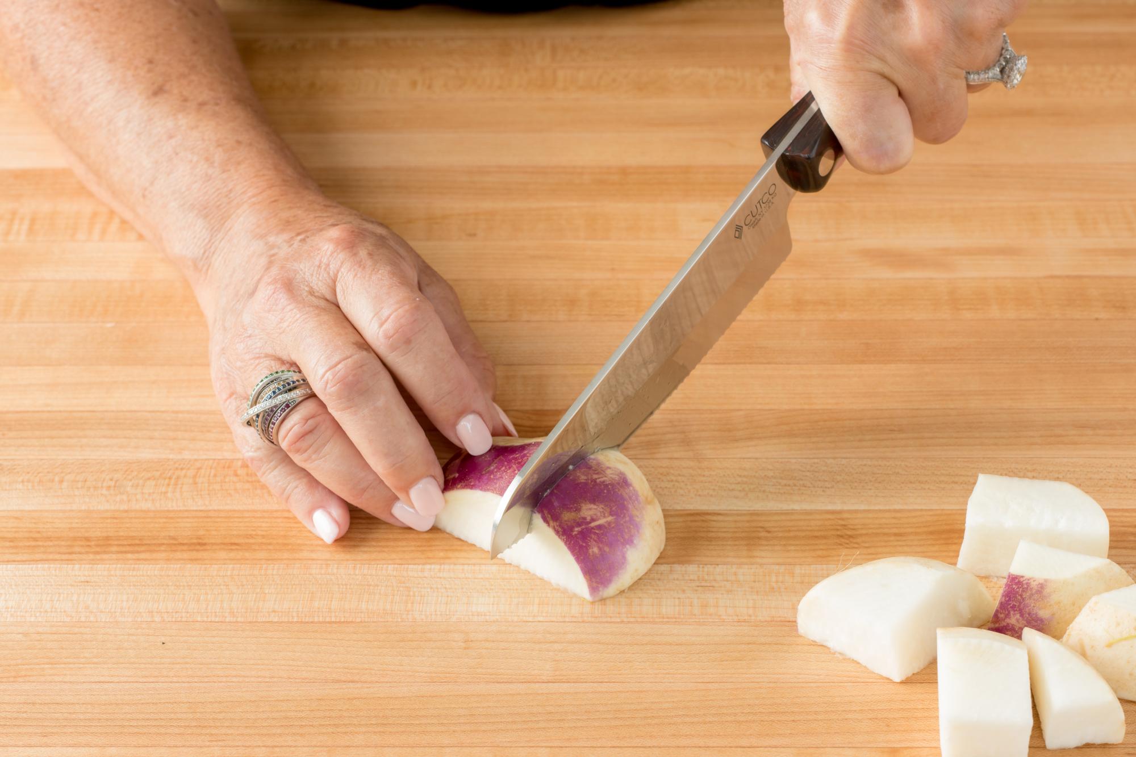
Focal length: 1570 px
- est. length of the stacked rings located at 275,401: 2.5 cm
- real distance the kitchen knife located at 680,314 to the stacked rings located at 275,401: 14.2 cm
